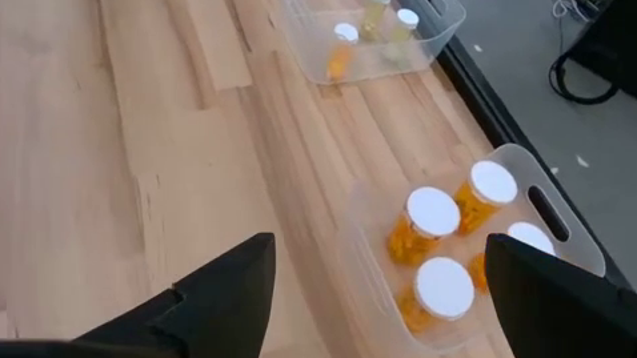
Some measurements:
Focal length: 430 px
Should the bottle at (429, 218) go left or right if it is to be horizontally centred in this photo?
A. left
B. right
A.
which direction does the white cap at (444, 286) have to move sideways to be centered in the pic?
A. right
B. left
B.
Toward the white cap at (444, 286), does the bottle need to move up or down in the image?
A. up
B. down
B.
